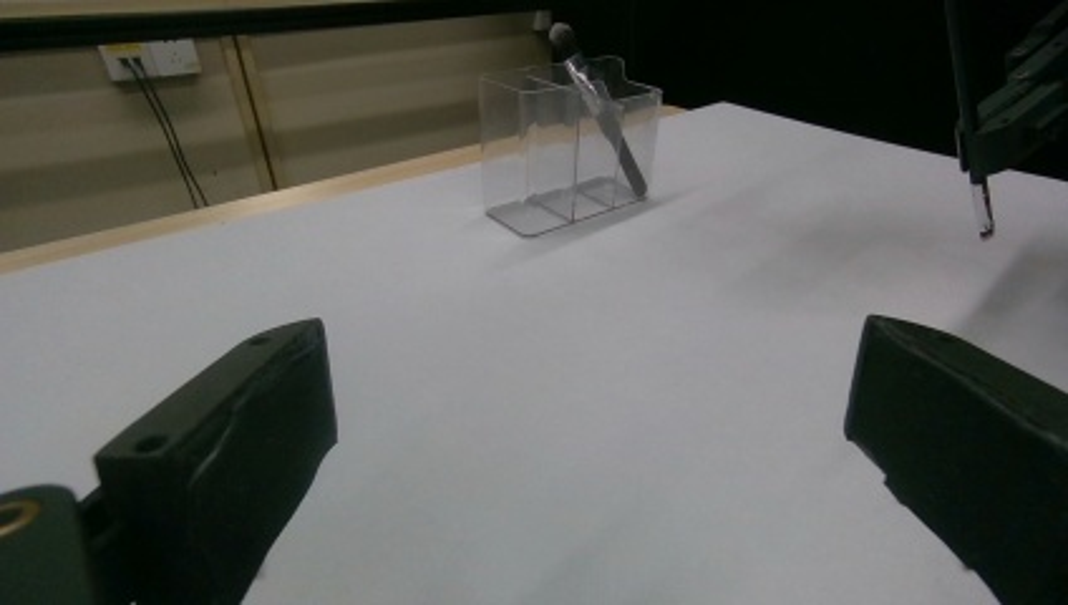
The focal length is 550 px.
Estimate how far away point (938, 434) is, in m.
0.07
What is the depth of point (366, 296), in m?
0.32
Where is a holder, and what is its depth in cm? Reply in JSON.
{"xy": [568, 144], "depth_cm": 36.7}
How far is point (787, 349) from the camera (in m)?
0.28
